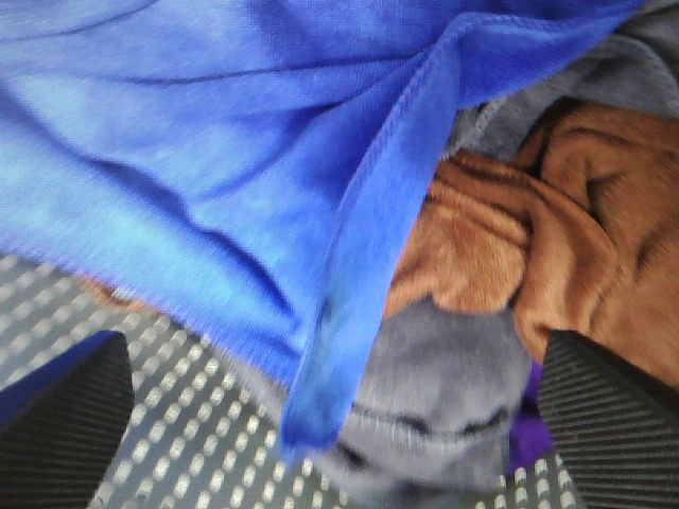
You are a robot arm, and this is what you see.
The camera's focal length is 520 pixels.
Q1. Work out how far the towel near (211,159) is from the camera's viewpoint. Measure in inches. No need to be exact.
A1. The towel near (211,159) sits about 7in away.

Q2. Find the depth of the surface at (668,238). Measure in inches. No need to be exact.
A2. Its depth is about 7in.

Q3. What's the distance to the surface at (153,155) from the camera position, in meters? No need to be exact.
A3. I'd estimate 0.18m.

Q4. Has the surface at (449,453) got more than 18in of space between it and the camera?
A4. no

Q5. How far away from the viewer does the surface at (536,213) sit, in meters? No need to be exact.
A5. 0.18m or so.

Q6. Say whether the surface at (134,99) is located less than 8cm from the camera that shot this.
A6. no

